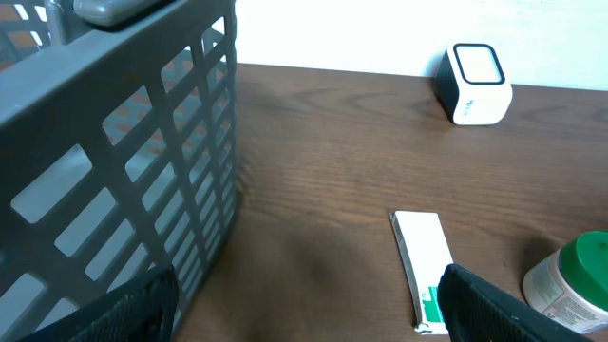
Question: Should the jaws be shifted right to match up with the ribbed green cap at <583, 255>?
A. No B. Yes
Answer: B.

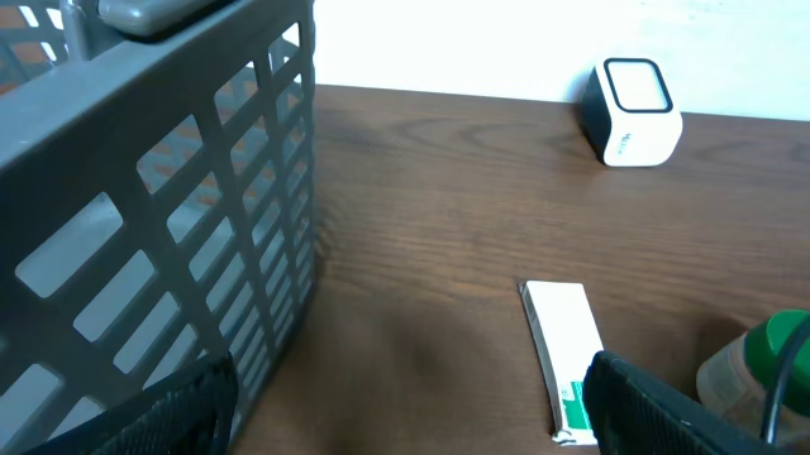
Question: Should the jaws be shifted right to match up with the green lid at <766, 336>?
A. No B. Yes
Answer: B.

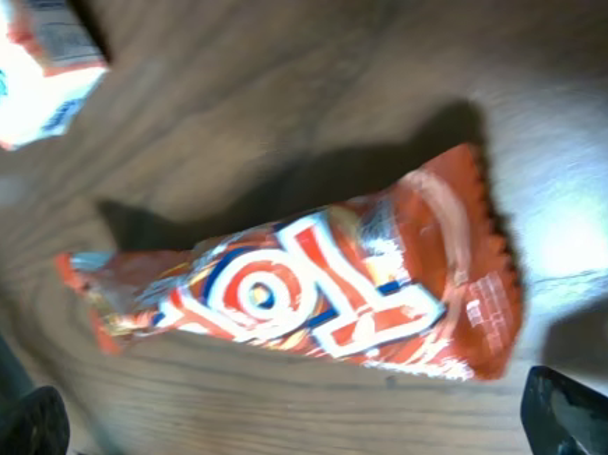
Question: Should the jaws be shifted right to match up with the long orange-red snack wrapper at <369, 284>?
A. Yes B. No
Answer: A.

